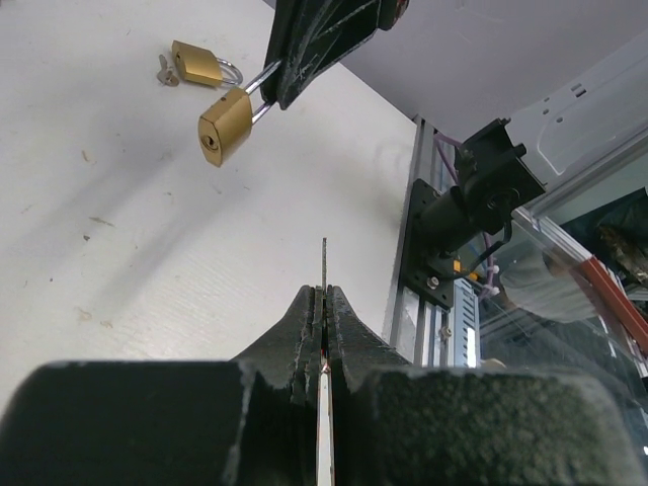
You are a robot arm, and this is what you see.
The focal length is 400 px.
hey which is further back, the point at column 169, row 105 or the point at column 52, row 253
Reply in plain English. Checking the point at column 169, row 105 against the point at column 52, row 253, the farther from the camera turns out to be the point at column 169, row 105.
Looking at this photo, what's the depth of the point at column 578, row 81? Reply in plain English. The camera sees the point at column 578, row 81 at a depth of 352 mm.
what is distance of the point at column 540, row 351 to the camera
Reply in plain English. The z-distance from the camera to the point at column 540, row 351 is 493 mm.
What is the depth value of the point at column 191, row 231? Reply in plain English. The point at column 191, row 231 lies at roughly 299 mm from the camera.
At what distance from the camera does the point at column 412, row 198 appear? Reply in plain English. The photo places the point at column 412, row 198 at a depth of 503 mm.
